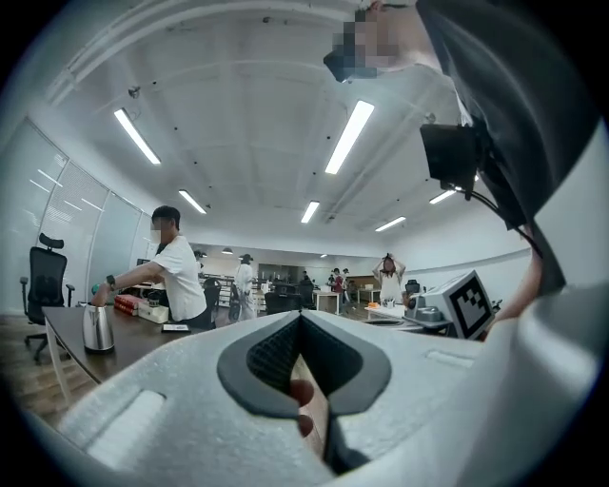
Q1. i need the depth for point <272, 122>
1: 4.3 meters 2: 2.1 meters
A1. 2

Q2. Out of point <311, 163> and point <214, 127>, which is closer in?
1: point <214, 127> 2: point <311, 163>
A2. 1

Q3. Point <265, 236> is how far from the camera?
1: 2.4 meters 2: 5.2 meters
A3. 2

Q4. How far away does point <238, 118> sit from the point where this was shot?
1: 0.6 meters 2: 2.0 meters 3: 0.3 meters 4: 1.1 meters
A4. 2

